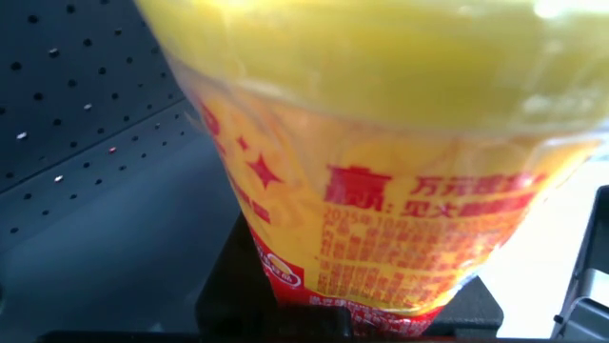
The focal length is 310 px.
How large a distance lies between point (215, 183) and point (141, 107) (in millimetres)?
104

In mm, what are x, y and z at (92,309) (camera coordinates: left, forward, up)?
(164, 237, -103)

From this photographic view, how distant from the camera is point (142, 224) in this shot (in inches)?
11.43

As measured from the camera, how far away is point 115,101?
10.96 inches

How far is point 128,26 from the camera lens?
25.7cm

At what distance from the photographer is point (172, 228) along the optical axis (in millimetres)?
290

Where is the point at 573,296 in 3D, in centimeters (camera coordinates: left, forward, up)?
(-34.5, 39.4, -15.6)

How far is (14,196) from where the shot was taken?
0.249 m

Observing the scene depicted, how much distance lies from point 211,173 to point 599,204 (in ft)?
1.947

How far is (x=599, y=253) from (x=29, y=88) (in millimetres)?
676

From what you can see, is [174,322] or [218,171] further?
[218,171]

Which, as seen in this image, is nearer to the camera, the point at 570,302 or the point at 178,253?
the point at 178,253

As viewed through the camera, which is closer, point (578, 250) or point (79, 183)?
point (79, 183)

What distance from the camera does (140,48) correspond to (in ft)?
0.896

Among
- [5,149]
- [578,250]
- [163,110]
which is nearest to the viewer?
[5,149]

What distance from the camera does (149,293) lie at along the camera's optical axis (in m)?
0.247

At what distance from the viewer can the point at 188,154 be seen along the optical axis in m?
0.355

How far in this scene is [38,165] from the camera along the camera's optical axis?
0.253 metres

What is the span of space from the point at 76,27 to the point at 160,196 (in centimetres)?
15.9

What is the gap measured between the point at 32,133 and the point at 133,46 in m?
0.106

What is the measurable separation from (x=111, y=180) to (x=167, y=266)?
0.114 meters

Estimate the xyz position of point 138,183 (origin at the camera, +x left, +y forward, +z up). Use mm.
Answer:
(173, 320, -8)

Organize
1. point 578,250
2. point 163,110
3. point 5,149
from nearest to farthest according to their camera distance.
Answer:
point 5,149
point 163,110
point 578,250
